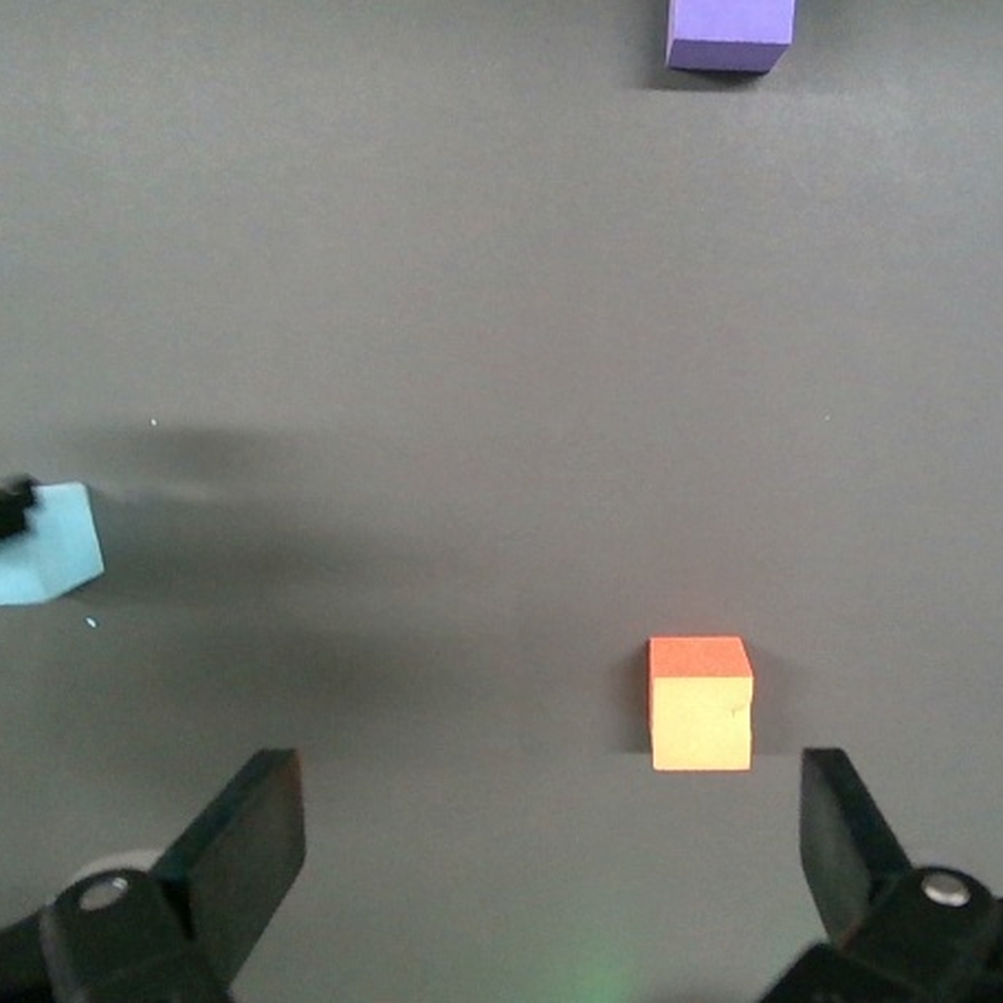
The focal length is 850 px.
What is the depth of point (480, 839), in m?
0.609
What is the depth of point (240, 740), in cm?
59.7
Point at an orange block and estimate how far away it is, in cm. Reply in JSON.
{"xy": [700, 707], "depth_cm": 52.2}
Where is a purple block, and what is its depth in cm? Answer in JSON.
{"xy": [729, 5], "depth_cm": 43.7}
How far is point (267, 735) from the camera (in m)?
0.596
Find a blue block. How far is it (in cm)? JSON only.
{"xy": [25, 546], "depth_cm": 50.8}
